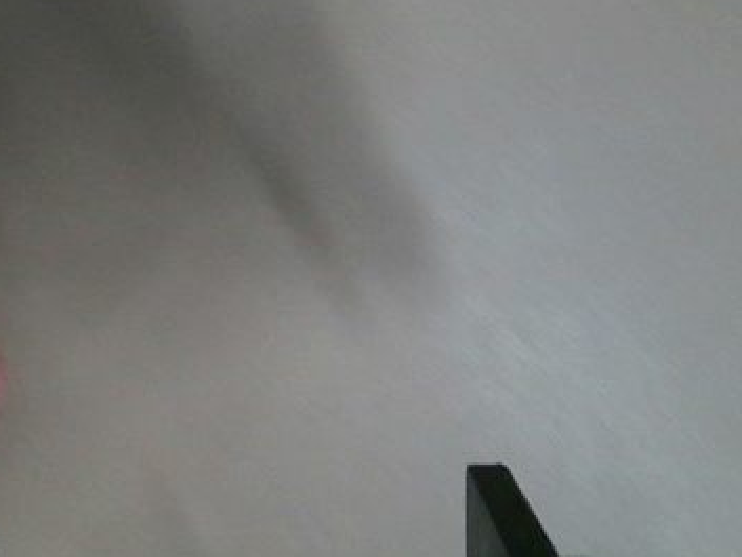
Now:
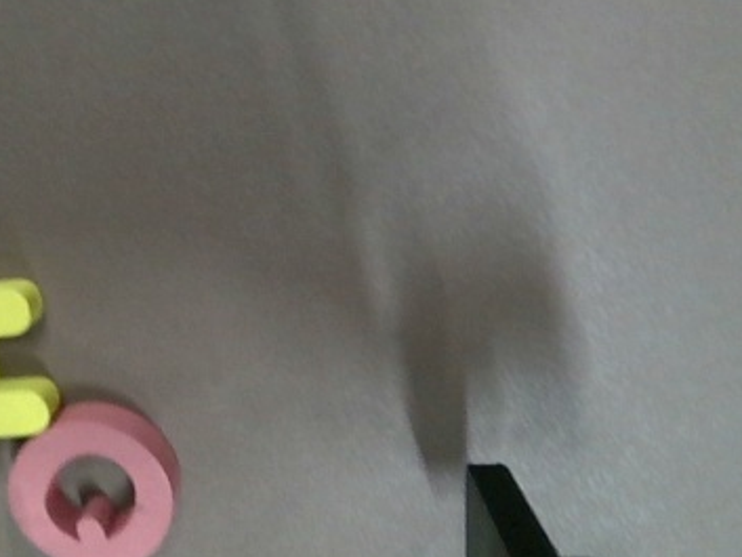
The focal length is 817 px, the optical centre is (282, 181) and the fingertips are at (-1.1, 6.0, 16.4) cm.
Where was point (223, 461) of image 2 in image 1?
[26, 342]
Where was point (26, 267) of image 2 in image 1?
out of view
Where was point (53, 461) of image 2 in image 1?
out of view
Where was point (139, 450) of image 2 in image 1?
out of view
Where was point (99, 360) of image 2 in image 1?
out of view
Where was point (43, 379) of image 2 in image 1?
out of view
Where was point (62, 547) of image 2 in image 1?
out of view
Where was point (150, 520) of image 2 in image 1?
out of view
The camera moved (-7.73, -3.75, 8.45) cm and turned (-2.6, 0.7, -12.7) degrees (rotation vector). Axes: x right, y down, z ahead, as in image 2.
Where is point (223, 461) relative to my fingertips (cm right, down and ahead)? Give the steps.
Same point in image 1: (26, 342)
Lens distortion: small
Corrected for the turn = (26, 342) rotated by (2.6, -0.7, 12.7) degrees = (-8, 244)
Parallax in x = -8 - 223 = -231 px
Pixels from centre = -8 - 282 = -290 px
Depth = (focal length · move right - pixels from centre · move ahead) / parallax = (817 · (-7.73) - (-290) · 8.45) / (-231) = (-6315.41 - (-2450.5)) / (-231) = -3864.91 / (-231) = 16.7 cm
Right of the camera = (x - centre x) · depth / focal length = (223 - 282) · 16.7 / 817 = -1.2 cm
Down from the camera = (y - centre y) · depth / focal length = (461 - 181) · 16.7 / 817 = 5.7 cm
Offset = (right, down, depth) - fingertips = (-1.2, 5.7, 16.7) - (-1.1, 6.0, 16.4) = (-0.1, -0.3, 0.3) cm
Between the fingers? yes
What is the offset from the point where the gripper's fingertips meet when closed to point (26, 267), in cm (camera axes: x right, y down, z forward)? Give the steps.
Same point in image 1: out of view, so can't triangulate
Estimated depth ≈ 15.8 cm
Right of the camera = (x - centre x) · depth / focal length = (26 - 282) · 15.8 / 817 = -5.0 cm
Down from the camera = (y - centre y) · depth / focal length = (267 - 181) · 15.8 / 817 = 1.7 cm
Offset = (right, down, depth) - fingertips = (-5.0, 1.7, 15.8) - (-1.1, 6.0, 16.4) = (-3.9, -4.3, -0.6) cm
Between the fingers? no
